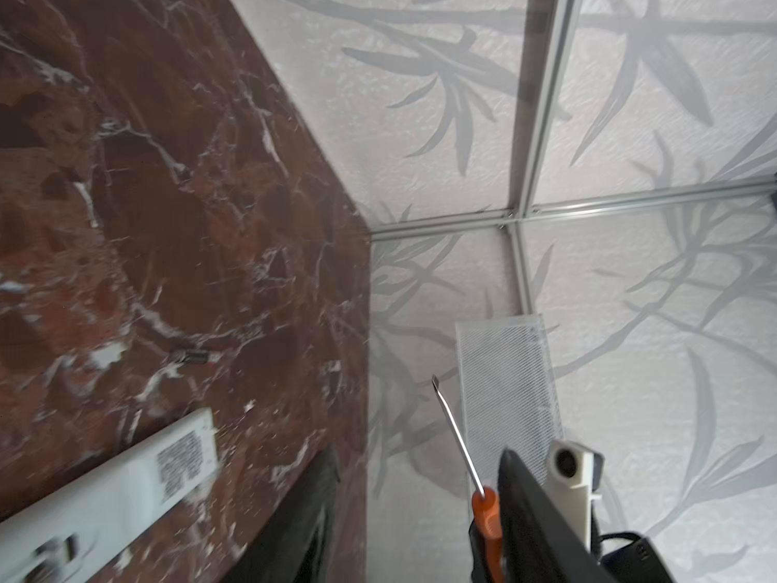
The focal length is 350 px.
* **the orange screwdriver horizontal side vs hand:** right
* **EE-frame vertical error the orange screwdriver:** 0.147 metres down
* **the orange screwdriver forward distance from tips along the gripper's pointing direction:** 0.082 metres
